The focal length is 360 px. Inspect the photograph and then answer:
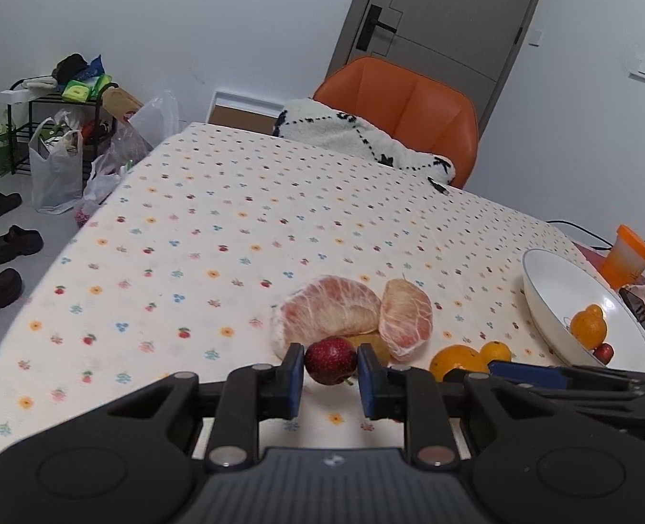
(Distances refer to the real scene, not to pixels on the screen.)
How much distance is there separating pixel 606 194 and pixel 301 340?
125.8 cm

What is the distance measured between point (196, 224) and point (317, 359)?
0.181m

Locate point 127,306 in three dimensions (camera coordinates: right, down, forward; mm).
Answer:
(-117, 26, 190)

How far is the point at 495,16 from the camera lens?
1.323 metres

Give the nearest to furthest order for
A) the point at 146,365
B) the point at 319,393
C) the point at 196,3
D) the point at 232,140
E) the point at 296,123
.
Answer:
the point at 146,365
the point at 319,393
the point at 232,140
the point at 296,123
the point at 196,3

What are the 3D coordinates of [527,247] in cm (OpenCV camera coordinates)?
(30.2, -2.2, 46.5)

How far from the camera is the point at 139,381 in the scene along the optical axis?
15.6 cm

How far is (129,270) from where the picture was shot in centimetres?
21.2

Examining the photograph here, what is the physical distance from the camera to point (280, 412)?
101 millimetres

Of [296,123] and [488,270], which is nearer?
[488,270]

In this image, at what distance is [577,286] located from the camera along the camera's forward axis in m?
0.367

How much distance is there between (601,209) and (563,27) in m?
0.936

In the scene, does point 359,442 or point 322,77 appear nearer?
point 359,442

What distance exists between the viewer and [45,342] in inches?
5.83

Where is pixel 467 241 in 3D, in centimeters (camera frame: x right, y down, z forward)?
(17.7, -2.5, 41.0)

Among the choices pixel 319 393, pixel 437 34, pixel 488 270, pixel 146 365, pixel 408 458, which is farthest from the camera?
pixel 437 34

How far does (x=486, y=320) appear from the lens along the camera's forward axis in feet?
0.950

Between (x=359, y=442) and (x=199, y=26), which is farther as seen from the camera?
(x=199, y=26)

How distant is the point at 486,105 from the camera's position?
1.624 meters

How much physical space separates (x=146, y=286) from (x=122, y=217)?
0.274ft

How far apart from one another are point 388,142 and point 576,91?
3.161 feet

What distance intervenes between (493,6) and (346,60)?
2.729 feet

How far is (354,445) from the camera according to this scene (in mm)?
165
